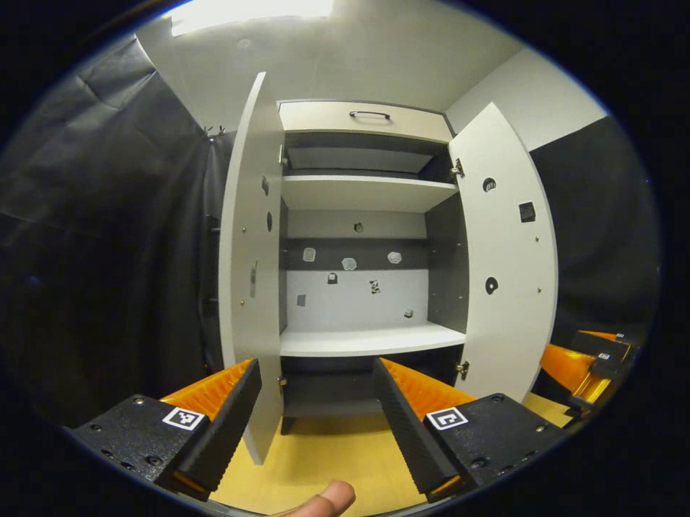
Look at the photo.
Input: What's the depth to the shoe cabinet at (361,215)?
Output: The z-distance from the camera to the shoe cabinet at (361,215) is 77.9 centimeters.
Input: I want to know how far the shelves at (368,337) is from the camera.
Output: The camera sees the shelves at (368,337) at a depth of 60.5 centimeters.
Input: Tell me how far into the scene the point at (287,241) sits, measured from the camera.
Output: The z-distance from the camera to the point at (287,241) is 75.3 centimeters.
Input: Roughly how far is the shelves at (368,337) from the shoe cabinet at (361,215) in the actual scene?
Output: The shelves at (368,337) and the shoe cabinet at (361,215) sit about 45.2 centimeters from each other.
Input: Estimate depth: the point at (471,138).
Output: The point at (471,138) has a depth from the camera of 41.6 centimeters.
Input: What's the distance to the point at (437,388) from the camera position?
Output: Measured from the camera, the point at (437,388) is 9.7 centimeters away.
